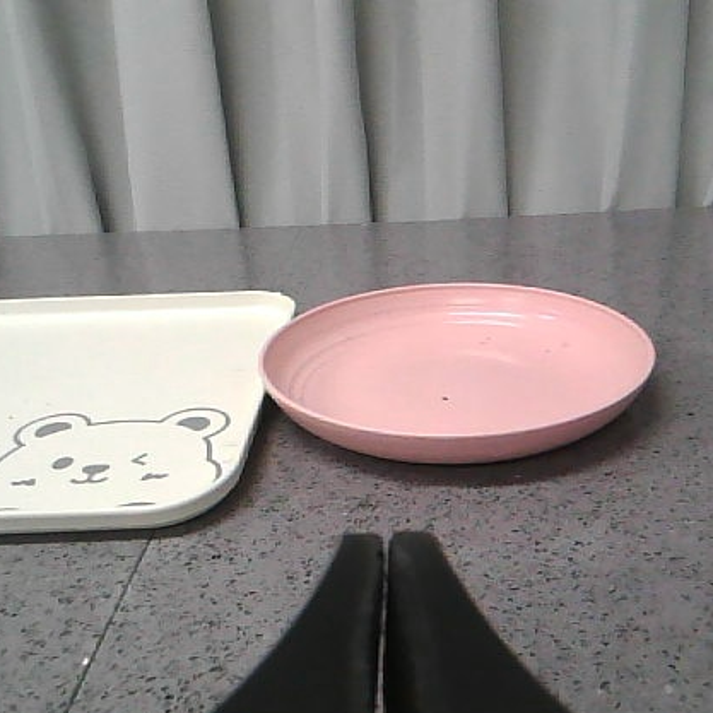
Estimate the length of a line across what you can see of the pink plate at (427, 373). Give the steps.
Actual size ≈ 18.5 cm
Edge pixels: (262, 373), (648, 373)
Apparent size = 648 - 262 = 386 px
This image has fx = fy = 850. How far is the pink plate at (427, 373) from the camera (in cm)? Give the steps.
Depth = focal length * actual size / apparent size = 850 * 18.5 / 386 = 40.7 cm
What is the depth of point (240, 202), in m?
0.81
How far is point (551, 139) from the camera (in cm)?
78.4
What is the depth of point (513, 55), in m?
0.76
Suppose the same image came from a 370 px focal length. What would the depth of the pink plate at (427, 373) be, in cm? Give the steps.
Depth = focal length * actual size / apparent size = 370 * 18.5 / 386 = 17.7 cm
